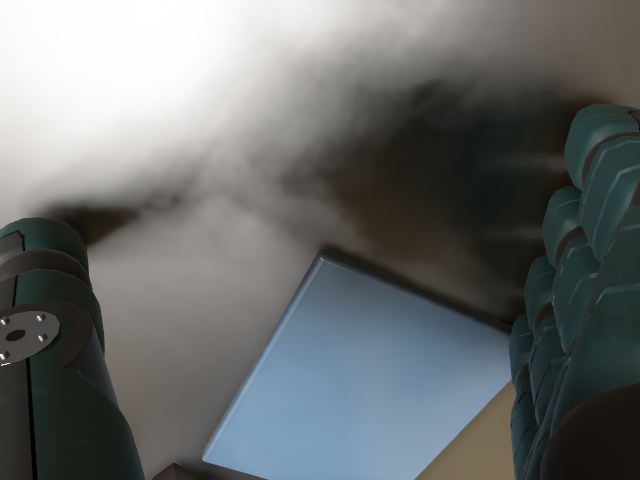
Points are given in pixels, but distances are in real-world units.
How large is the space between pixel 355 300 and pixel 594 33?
0.124 metres

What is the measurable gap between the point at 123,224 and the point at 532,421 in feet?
0.523

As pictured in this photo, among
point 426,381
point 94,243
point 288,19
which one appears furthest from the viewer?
point 426,381

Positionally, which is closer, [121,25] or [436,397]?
[121,25]

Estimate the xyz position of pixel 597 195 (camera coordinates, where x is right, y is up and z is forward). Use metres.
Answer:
(0.067, 0.011, 0.114)

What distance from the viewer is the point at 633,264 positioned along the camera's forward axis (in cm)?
6.8

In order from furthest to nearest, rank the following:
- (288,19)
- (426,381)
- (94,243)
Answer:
(426,381)
(94,243)
(288,19)

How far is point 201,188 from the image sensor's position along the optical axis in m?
0.176

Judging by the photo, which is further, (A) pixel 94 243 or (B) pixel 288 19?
(A) pixel 94 243

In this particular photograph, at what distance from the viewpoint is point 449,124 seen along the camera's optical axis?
0.542 ft

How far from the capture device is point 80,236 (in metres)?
0.186

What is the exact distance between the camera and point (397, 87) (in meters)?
0.159

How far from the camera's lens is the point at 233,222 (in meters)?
0.183

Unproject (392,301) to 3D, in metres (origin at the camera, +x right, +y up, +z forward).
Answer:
(0.030, -0.025, 0.195)

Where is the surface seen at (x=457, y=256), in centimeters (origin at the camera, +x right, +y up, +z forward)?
(5.6, -0.7, 19.3)

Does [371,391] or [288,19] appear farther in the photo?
[371,391]

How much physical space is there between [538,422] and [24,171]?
0.624 feet

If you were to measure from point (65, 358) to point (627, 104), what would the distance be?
18.6 cm

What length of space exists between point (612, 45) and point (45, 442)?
0.187 metres

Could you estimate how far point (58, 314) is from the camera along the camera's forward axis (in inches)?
4.62

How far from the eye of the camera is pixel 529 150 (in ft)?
0.560

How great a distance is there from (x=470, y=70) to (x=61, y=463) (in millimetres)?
153

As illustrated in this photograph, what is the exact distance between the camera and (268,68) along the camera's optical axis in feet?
0.508
